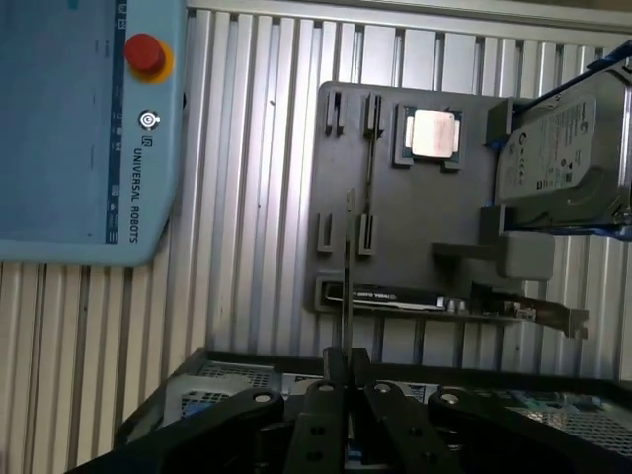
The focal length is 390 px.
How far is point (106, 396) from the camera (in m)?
0.358
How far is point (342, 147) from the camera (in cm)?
36.1
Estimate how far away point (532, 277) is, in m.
0.227
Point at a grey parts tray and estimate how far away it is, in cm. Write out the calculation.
Position in the image: (427, 199)
Opposite edges: (311, 195), (480, 207)
Size in pixels = √((480 − 311)² + (207 − 195)²) = 169 px
True size ≈ 15.9 cm
Depth = focal length × true size / size in pixels = 390 × 15.9 / 169 = 36.7 cm
